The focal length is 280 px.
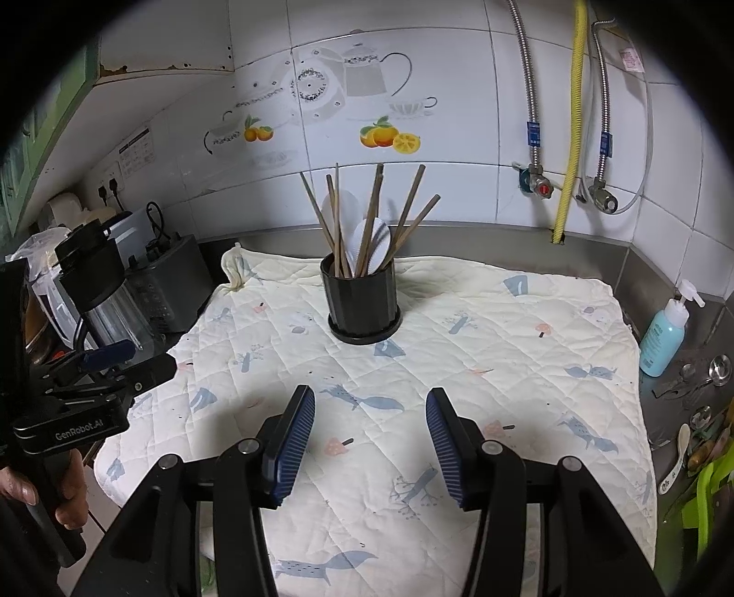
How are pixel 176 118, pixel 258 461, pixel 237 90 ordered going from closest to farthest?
1. pixel 258 461
2. pixel 237 90
3. pixel 176 118

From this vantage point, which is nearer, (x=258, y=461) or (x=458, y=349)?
(x=258, y=461)

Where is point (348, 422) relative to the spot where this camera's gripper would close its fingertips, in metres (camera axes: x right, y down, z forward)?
(-0.024, 0.086, 0.179)

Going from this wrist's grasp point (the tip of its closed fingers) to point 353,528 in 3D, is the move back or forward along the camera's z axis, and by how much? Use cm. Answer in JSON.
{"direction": "forward", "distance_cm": 8.0}

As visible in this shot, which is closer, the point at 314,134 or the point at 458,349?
the point at 458,349

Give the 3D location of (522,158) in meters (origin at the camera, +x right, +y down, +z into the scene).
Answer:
(0.258, -0.264, 0.365)

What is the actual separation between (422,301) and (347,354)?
164 mm

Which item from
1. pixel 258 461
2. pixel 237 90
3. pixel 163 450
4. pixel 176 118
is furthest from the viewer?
pixel 176 118

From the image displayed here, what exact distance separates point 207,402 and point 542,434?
1.439 ft

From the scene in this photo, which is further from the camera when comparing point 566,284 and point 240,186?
point 240,186

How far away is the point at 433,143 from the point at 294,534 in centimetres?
55.7

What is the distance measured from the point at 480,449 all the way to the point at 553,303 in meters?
0.45

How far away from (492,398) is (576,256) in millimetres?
343

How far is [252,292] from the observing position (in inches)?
22.07

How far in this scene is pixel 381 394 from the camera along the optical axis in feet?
1.11

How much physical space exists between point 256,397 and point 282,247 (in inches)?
12.38

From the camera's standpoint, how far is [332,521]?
217mm

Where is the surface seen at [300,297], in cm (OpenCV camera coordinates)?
(-12.9, -3.7, 52.5)

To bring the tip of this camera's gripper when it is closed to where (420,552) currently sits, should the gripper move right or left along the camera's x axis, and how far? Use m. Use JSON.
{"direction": "right", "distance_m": 0.046}

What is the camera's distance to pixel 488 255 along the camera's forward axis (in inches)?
18.34

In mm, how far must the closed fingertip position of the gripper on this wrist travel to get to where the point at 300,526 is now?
200

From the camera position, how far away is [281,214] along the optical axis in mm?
523

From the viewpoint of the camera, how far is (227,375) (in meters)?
0.38

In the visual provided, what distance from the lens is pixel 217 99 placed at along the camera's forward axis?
14.56 inches

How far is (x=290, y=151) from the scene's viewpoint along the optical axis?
0.44 m

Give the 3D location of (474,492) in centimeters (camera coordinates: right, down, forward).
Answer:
(2.9, 4.8, 6.2)

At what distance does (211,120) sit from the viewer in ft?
1.31
